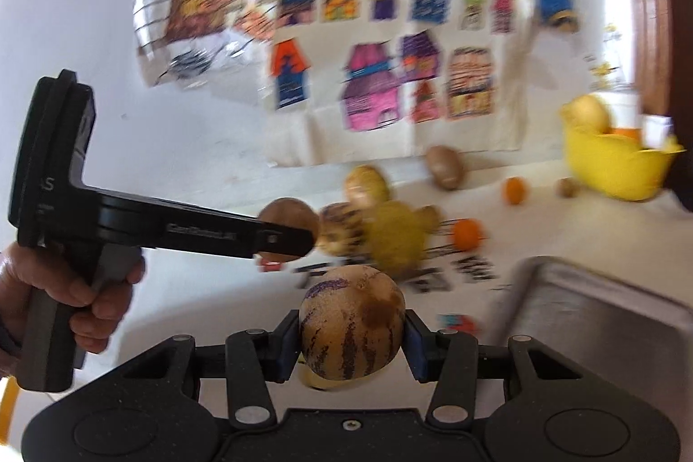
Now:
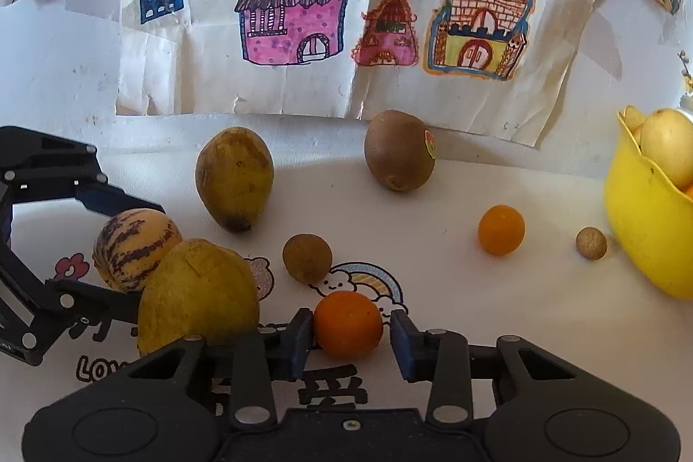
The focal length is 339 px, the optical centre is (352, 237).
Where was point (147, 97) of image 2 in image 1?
[292, 155]
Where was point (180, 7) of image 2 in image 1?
[306, 97]
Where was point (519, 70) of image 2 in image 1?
[496, 105]
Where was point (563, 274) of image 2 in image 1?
[557, 206]
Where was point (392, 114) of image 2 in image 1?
[437, 148]
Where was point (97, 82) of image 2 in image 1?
[239, 150]
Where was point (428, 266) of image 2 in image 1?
[485, 215]
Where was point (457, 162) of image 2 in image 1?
[475, 171]
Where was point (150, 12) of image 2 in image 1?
[285, 101]
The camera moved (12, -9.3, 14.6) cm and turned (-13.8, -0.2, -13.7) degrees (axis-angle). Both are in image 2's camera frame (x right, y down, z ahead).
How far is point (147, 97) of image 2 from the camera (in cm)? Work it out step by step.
Same point in image 1: (292, 155)
Lens distortion: too large to triangulate
Depth by eye ≈ 20.4 cm
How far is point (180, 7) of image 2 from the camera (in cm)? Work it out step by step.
Same point in image 1: (306, 97)
Lens distortion: too large to triangulate
Depth by eye ≈ 17.5 cm
